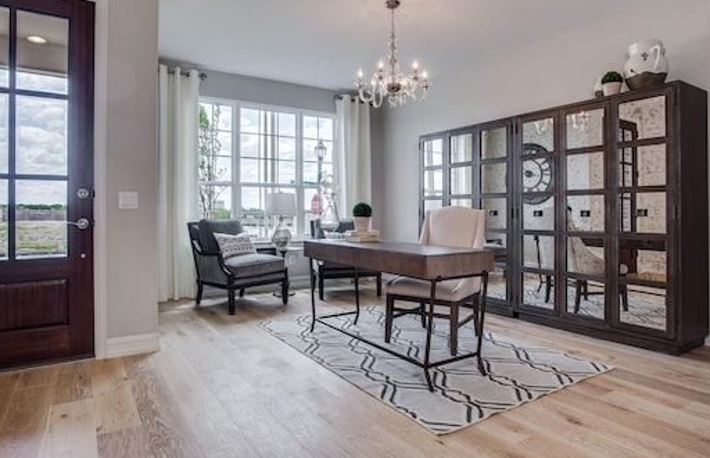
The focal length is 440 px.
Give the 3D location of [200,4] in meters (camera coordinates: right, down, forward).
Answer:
(-1.28, -1.86, 3.57)

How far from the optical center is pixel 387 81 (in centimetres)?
336

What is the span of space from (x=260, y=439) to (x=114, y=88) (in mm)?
2475

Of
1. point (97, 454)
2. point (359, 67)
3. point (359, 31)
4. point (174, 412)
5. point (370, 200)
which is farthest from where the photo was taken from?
point (370, 200)

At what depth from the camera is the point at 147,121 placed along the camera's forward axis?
3107 millimetres

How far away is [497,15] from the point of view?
12.1ft

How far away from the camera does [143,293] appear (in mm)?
3136

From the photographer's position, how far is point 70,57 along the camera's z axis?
2880 millimetres

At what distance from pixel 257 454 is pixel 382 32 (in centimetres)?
365

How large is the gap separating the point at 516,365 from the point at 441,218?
1179 mm

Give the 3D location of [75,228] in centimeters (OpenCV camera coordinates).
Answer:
(-185, -1, 291)

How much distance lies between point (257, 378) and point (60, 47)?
8.20ft

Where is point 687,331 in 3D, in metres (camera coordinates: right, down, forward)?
(2.29, 0.70, 3.00)

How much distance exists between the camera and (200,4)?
3570 mm

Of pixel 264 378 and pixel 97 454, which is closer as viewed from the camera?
pixel 97 454

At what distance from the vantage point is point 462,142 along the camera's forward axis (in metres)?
4.69

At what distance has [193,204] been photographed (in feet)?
16.6

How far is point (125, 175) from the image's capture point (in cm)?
304

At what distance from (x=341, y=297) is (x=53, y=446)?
3.40 m

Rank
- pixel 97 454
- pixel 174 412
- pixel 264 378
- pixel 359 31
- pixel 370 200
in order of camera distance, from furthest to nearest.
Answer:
pixel 370 200 > pixel 359 31 > pixel 264 378 > pixel 174 412 > pixel 97 454

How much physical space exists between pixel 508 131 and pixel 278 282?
2795mm

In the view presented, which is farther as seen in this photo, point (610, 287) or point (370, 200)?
point (370, 200)

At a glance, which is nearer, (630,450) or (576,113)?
(630,450)
